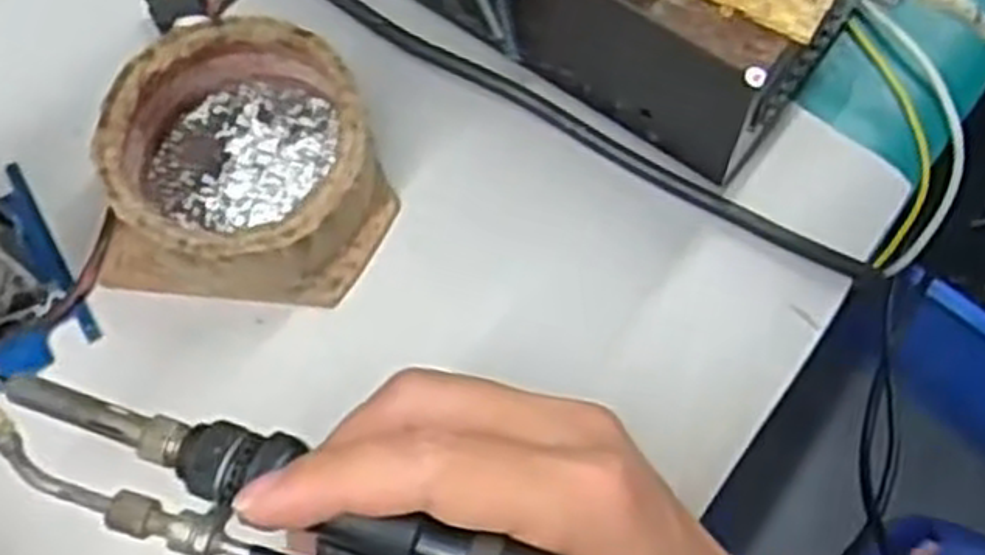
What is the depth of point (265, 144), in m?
0.344
